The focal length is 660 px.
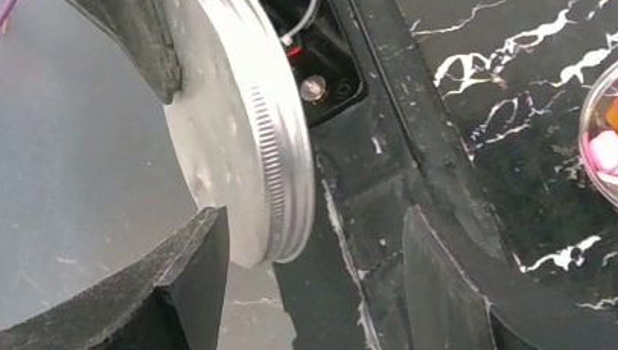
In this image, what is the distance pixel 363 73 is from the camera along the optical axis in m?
0.460

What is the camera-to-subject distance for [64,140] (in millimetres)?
610

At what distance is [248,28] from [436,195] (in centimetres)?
28.0

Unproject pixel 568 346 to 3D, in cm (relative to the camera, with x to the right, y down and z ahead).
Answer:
(2.7, 1.8, 7.0)

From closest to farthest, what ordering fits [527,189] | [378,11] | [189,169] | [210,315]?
[210,315]
[189,169]
[527,189]
[378,11]

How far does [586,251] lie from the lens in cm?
34.9

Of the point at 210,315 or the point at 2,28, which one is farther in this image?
the point at 2,28

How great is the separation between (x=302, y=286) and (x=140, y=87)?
0.250 m

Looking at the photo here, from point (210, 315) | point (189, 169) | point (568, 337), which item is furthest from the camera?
point (189, 169)

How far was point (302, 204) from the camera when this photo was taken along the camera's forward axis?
0.516 feet

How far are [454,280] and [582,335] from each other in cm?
2.5

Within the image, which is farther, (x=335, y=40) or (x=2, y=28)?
(x=2, y=28)

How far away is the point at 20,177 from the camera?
0.629 meters

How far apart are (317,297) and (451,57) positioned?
17.7cm

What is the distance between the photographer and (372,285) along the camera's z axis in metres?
0.410

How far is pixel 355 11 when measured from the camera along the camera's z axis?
48.4cm

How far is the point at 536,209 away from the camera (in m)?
0.369

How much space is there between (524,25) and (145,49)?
284 millimetres

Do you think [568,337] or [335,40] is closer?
[568,337]

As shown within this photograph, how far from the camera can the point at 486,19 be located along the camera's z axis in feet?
1.373

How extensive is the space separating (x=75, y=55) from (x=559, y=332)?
63.4 cm

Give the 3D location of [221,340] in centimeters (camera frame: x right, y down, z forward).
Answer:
(-5.9, 11.1, 45.5)

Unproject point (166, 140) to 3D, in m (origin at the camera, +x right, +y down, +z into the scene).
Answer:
(-0.116, -0.028, 0.540)
